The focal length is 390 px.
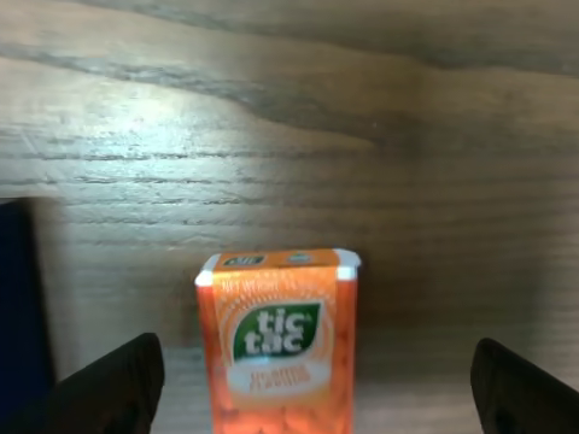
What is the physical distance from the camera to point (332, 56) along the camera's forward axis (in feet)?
0.317

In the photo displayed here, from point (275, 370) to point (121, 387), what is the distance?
0.033m

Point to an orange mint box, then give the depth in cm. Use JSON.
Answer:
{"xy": [279, 351], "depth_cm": 9.1}

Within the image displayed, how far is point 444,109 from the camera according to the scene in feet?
0.332

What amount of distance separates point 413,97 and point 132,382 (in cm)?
9.6

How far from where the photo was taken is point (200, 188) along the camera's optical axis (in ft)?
0.336

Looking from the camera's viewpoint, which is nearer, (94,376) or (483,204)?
(94,376)

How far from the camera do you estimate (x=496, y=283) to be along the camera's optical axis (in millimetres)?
113

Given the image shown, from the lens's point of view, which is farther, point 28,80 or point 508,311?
point 508,311

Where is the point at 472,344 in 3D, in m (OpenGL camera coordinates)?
(0.056, -0.039, -0.116)

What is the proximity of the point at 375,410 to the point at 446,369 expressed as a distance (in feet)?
0.083

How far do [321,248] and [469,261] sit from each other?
0.044m

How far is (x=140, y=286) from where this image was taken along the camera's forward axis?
4.21 inches

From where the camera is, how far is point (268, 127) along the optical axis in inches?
3.91

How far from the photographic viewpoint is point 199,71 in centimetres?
9.6

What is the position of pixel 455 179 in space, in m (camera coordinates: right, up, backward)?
(0.046, 0.010, -0.105)

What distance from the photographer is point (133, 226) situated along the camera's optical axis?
0.103m

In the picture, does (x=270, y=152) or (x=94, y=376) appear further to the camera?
(x=270, y=152)
